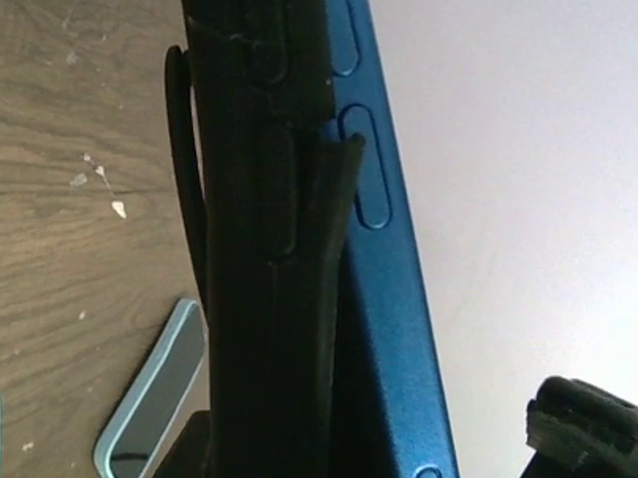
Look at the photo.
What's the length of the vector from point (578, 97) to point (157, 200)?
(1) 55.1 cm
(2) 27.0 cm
(1) 55.1 cm
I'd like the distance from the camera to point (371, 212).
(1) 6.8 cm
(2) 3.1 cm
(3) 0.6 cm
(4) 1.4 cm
(1) 6.8 cm
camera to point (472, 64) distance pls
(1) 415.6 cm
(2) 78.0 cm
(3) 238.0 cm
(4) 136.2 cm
(2) 78.0 cm
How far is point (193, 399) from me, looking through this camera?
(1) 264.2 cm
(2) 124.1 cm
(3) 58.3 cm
(3) 58.3 cm
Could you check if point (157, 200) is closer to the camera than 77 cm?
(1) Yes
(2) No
(1) Yes
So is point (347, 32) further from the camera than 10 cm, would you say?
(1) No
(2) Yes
(1) No
